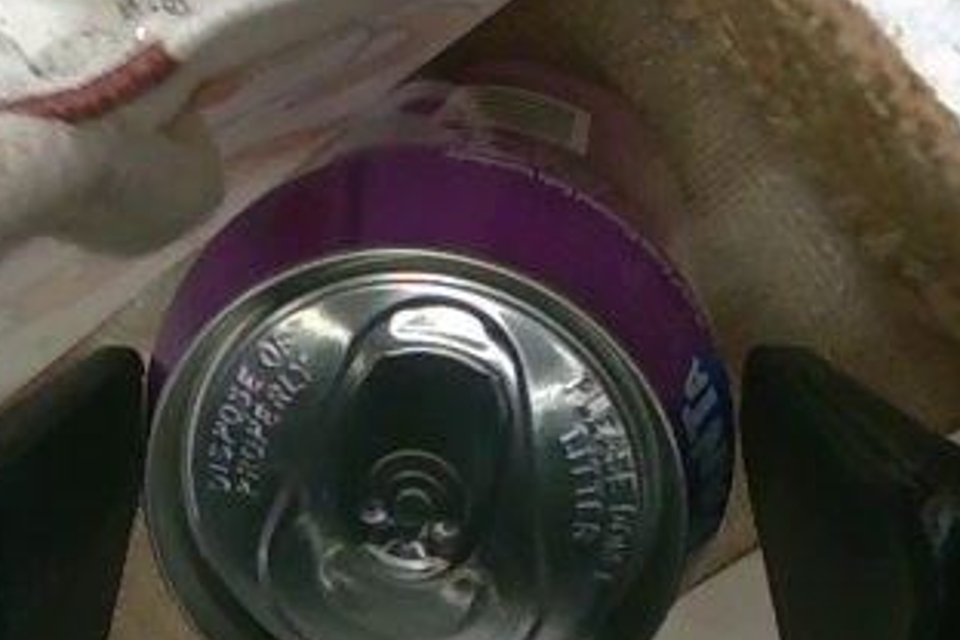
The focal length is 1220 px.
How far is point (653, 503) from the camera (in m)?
0.115
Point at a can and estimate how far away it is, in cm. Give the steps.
Pixel: (444, 450)
Edge pixels: (145, 492), (711, 344)
Span in the image = sqrt((711 - 145)^2 + (492 - 344)^2) = 585 px
Real span ≈ 5.9 cm
Distance = focal length * real span / span in the image = 1220 * 5.9 / 585 = 12.3 cm
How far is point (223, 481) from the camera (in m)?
0.120
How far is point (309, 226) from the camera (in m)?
0.119
